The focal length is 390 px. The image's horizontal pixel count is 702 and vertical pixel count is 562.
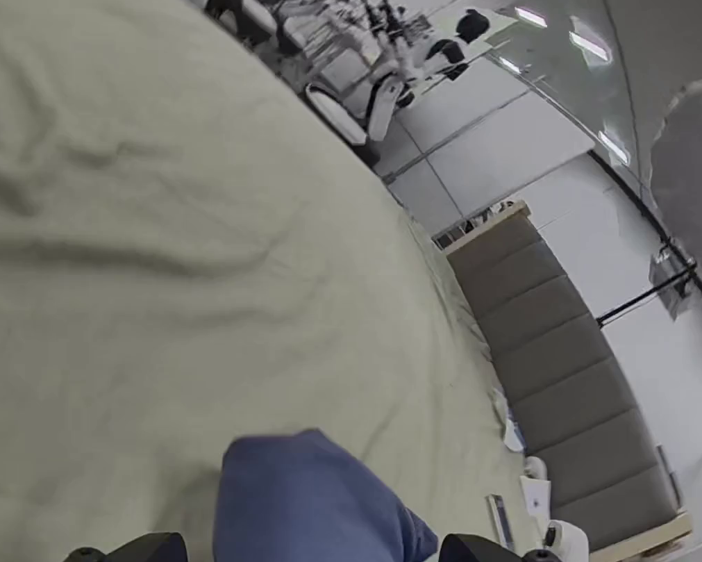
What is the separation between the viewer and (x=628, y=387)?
88.0cm

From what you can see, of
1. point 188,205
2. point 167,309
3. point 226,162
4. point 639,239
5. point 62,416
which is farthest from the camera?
point 639,239

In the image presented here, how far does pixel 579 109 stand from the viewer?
8.11m

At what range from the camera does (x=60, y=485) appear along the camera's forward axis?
10.6cm

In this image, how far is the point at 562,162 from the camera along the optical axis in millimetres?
2673

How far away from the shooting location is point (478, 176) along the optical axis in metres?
3.13

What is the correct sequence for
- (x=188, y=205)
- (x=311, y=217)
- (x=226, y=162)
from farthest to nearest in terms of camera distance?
(x=311, y=217)
(x=226, y=162)
(x=188, y=205)

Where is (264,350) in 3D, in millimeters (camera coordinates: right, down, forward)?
(-60, 47, 264)

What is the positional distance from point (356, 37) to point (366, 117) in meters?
1.44

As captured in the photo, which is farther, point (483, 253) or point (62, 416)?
point (483, 253)

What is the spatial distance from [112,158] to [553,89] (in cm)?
1090.7

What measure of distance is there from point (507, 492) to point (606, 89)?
370.45 inches

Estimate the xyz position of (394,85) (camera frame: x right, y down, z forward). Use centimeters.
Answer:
(30.8, -134.7, 252.5)

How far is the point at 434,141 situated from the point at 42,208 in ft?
12.73

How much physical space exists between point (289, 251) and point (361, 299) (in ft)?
0.42

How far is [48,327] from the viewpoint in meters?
0.14

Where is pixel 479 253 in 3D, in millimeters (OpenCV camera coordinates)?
(464, -110, 1399)

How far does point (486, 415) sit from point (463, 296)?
58.5 centimetres

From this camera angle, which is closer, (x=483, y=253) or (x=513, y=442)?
(x=513, y=442)

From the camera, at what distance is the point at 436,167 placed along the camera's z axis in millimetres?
3503

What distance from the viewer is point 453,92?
389.0cm

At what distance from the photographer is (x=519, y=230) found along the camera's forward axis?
1.35 meters

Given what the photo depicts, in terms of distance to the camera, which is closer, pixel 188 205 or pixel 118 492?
pixel 118 492
